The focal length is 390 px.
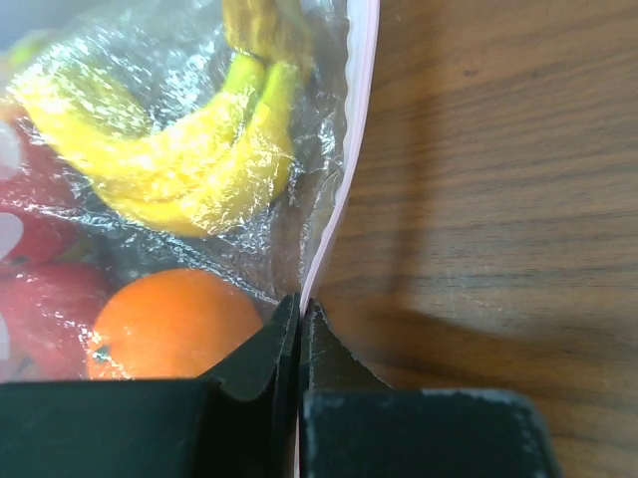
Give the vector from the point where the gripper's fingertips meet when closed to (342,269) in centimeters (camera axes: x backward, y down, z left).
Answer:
(-2.9, -1.2, -1.6)

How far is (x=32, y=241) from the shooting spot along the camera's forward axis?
0.641ft

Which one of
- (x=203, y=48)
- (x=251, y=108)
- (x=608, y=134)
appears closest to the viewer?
(x=608, y=134)

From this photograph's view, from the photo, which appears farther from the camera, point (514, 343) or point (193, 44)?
point (193, 44)

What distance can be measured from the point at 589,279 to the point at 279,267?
0.120 metres

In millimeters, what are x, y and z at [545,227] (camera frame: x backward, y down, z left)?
(-132, -5, -75)

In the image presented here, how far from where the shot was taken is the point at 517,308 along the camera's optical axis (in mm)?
134

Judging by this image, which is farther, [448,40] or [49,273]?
[49,273]

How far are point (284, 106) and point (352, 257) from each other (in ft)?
0.242

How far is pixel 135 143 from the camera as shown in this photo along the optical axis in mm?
176

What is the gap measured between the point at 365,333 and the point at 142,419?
14.1 cm

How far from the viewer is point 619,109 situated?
0.124 metres

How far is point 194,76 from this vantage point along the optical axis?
0.620 feet

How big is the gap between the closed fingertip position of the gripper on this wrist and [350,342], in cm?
3.5

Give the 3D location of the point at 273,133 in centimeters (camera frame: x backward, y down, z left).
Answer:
(-16.9, -4.7, 2.3)

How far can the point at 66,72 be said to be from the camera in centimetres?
18.8

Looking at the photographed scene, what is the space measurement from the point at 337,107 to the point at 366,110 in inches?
0.62

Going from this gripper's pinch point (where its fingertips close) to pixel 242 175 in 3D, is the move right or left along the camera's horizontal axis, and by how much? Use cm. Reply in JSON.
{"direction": "left", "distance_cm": 2.8}

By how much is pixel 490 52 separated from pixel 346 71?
0.063 m

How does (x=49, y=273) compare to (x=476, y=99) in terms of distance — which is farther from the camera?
(x=49, y=273)

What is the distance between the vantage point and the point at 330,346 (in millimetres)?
95

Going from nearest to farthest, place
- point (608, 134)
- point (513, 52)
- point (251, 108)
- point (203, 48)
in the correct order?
point (608, 134) → point (513, 52) → point (251, 108) → point (203, 48)

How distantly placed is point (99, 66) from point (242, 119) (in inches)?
3.47

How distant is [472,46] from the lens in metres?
0.155

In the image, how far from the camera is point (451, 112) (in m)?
0.157

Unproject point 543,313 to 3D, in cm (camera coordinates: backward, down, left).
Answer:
(-12.9, 2.4, -7.3)

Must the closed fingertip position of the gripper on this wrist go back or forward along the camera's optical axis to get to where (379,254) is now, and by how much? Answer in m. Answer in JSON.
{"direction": "forward", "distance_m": 0.019}
